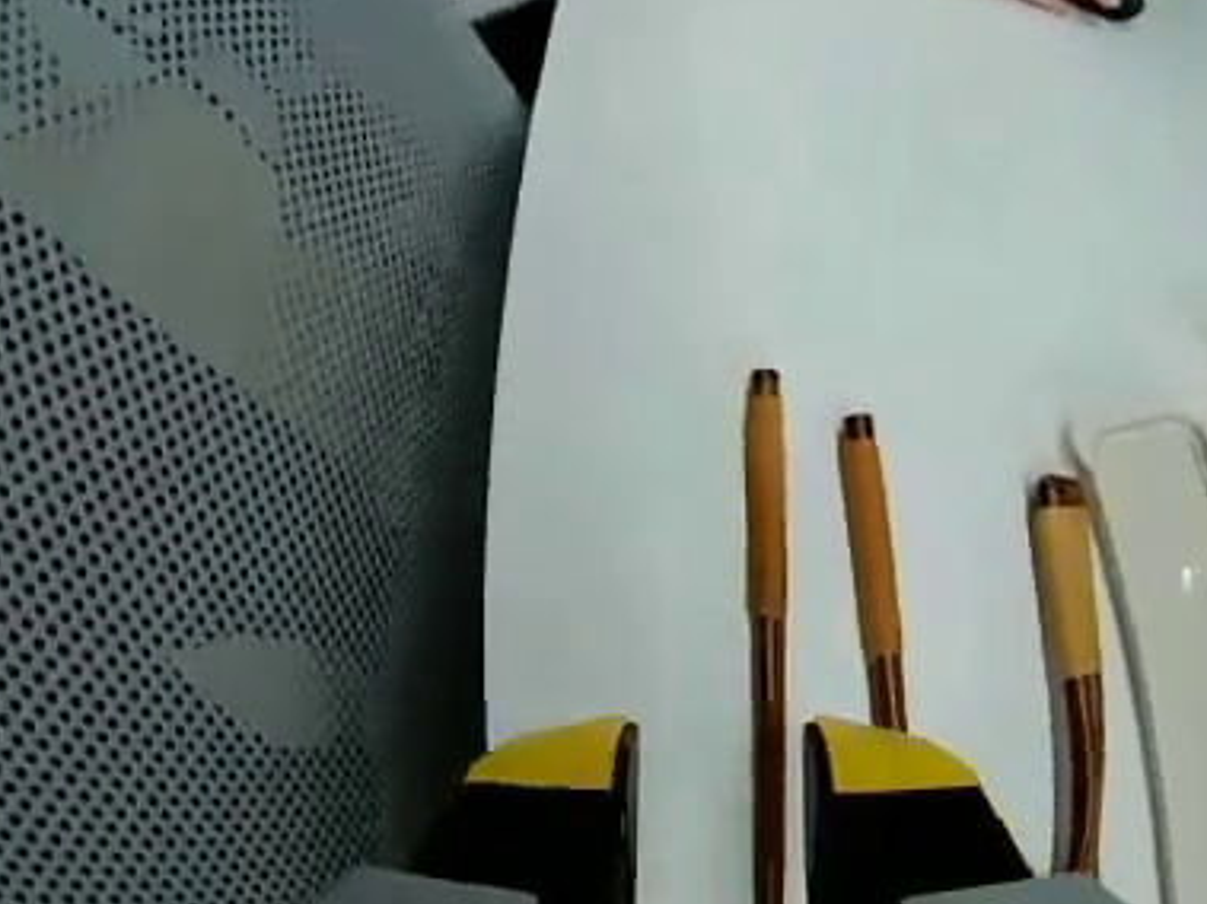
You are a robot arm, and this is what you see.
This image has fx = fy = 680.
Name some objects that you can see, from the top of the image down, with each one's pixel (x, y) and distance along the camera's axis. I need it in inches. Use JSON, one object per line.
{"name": "wooden chopstick", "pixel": [1058, 517], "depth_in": 6.4}
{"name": "wooden chopstick", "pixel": [867, 526], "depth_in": 6.3}

